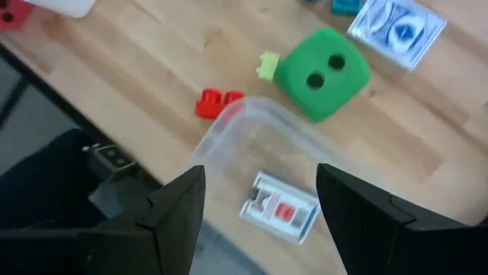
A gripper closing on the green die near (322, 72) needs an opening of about 8 centimetres.
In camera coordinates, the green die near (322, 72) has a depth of 25 centimetres.
